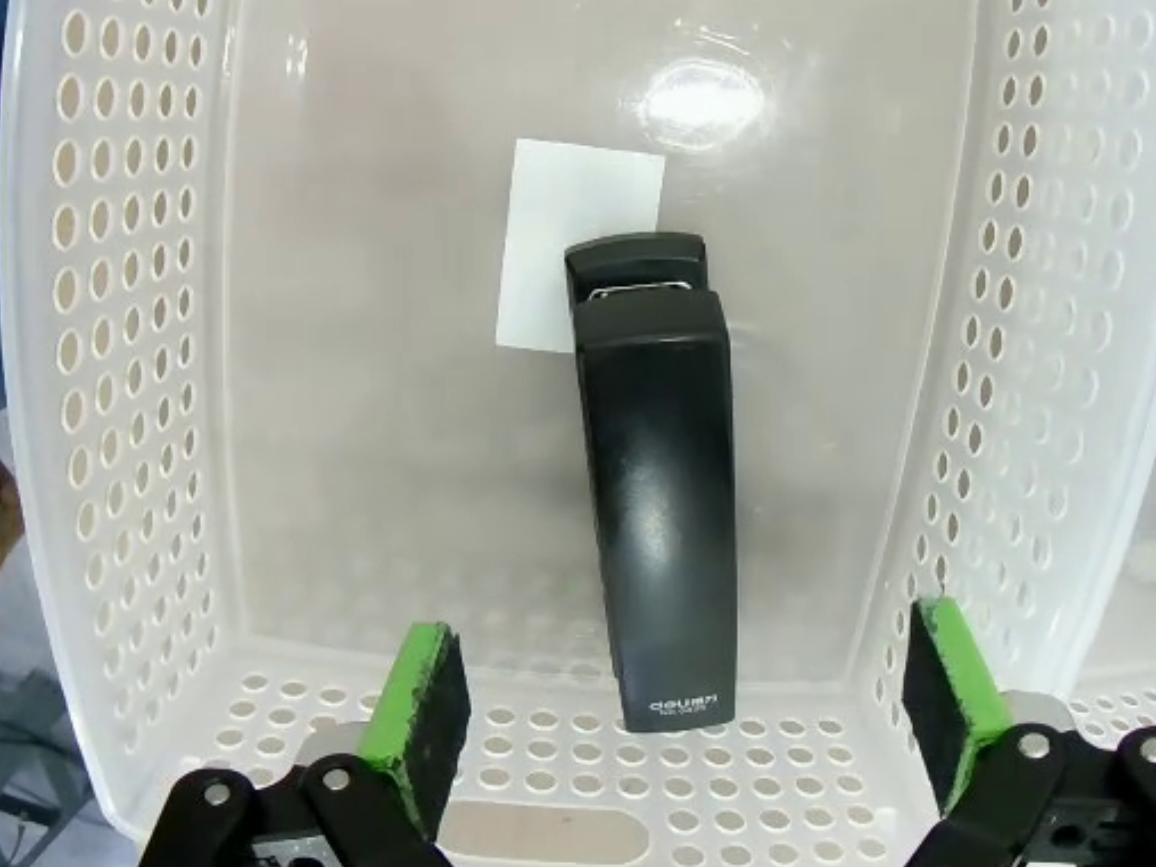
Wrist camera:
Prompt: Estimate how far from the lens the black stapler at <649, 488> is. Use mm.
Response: Approx. 157 millimeters

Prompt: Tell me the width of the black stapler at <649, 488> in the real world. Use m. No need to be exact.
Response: Approx. 0.03 meters

